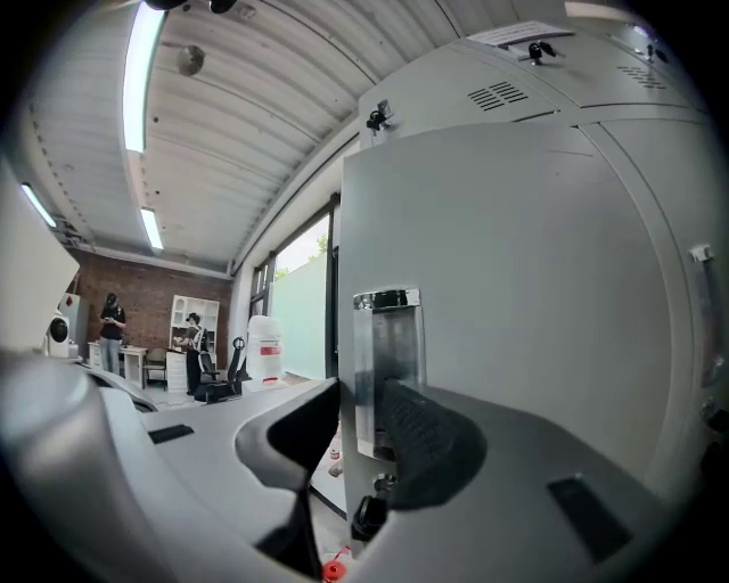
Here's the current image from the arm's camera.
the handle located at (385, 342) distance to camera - 10.1 cm
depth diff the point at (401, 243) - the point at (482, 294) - 2.4 cm
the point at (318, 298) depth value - 159.6 cm
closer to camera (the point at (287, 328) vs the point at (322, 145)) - the point at (322, 145)
